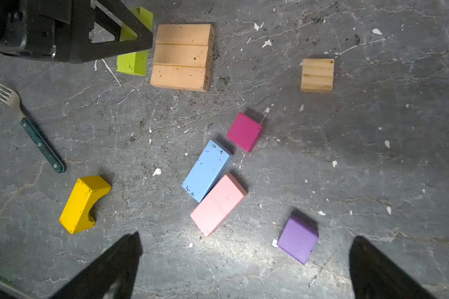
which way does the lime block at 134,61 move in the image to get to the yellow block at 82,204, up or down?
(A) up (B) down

(B) down

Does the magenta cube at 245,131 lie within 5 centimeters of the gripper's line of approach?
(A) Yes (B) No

(A) Yes

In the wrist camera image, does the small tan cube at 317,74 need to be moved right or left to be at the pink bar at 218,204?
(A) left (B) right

(A) left

